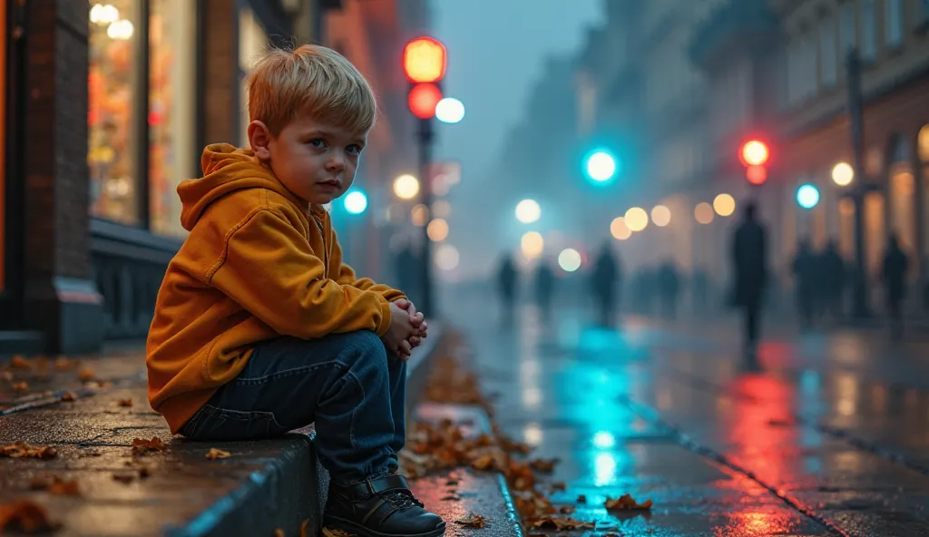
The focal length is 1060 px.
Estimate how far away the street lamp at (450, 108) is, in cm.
1057.0
